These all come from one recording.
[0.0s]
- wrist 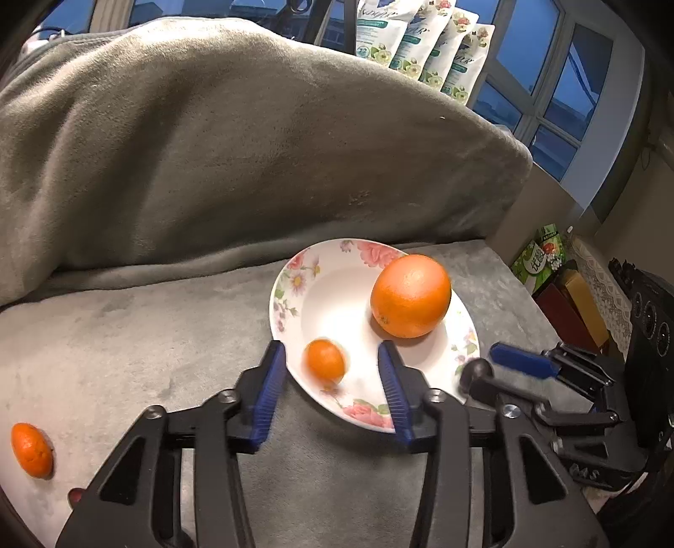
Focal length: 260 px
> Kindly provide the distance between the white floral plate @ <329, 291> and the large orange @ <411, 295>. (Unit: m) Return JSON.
{"answer_m": 0.072}
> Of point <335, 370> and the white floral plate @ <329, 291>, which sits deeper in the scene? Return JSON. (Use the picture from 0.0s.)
{"answer": "white floral plate @ <329, 291>"}
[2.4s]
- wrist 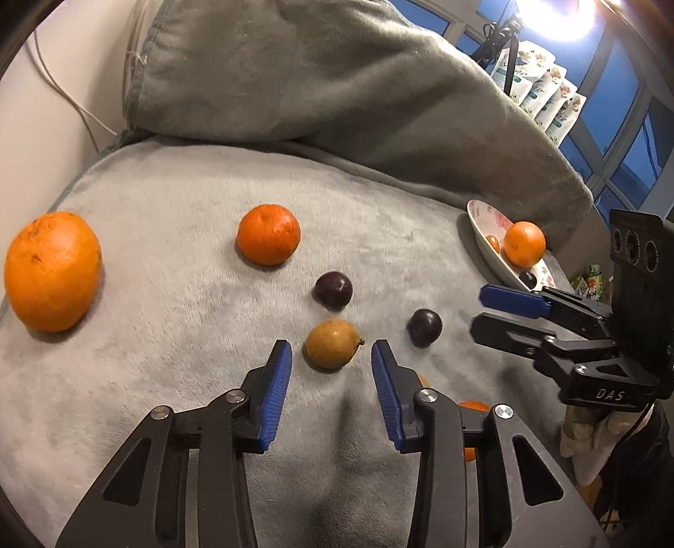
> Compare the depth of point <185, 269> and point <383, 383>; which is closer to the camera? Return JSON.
{"answer": "point <383, 383>"}
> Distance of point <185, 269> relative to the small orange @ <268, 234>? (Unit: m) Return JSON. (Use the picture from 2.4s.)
{"answer_m": 0.056}
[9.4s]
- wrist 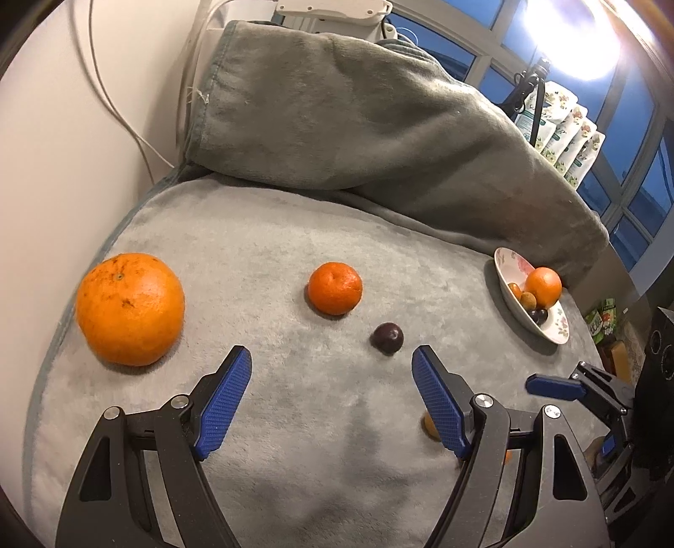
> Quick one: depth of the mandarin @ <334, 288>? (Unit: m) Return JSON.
{"answer_m": 0.183}
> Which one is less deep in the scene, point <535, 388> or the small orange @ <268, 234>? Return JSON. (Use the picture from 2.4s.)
{"answer": "small orange @ <268, 234>"}
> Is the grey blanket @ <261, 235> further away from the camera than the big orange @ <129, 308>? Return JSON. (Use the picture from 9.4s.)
{"answer": true}
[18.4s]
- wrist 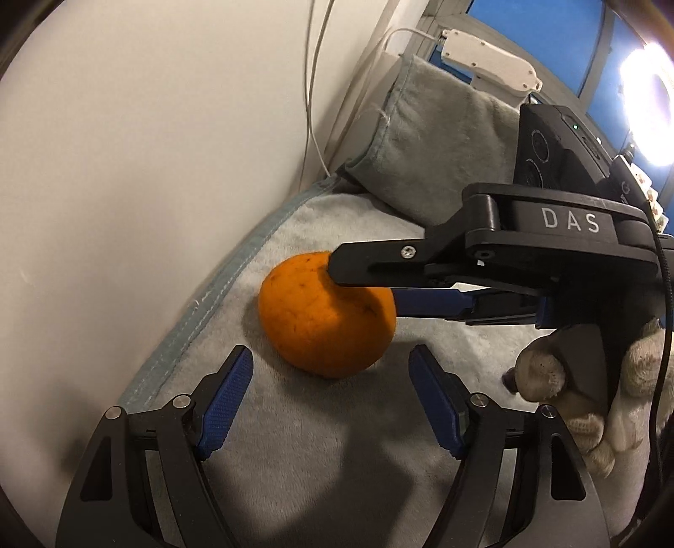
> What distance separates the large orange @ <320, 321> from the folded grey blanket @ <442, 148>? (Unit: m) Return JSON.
{"answer_m": 0.248}
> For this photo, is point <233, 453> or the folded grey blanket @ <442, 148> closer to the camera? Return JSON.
{"answer": "point <233, 453>"}
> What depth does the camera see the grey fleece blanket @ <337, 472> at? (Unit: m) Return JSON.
{"answer_m": 0.096}
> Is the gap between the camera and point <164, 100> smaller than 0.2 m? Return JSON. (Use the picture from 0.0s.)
{"answer": true}
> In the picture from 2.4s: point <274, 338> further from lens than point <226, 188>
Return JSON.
{"answer": false}
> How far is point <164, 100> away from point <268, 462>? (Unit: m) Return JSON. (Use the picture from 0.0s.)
{"answer_m": 0.231}
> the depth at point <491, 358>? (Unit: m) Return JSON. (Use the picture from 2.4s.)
{"answer_m": 0.179}
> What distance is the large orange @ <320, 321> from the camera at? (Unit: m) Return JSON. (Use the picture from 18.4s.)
{"answer_m": 0.108}
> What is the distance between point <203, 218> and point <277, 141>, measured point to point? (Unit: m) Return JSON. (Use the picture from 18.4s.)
{"answer_m": 0.083}
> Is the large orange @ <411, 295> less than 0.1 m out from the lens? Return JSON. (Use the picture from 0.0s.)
{"answer": false}
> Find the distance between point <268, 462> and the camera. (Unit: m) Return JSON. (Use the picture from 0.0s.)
{"answer_m": 0.125}
